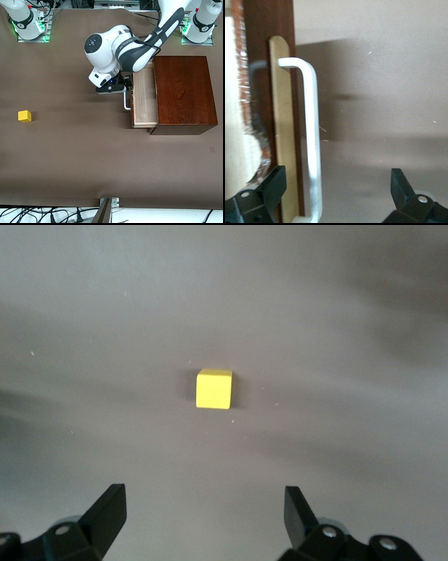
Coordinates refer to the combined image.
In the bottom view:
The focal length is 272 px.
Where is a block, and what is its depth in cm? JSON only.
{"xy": [213, 388], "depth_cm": 38.8}
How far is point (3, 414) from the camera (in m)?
0.482
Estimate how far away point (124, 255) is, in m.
0.395
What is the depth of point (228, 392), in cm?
38.8
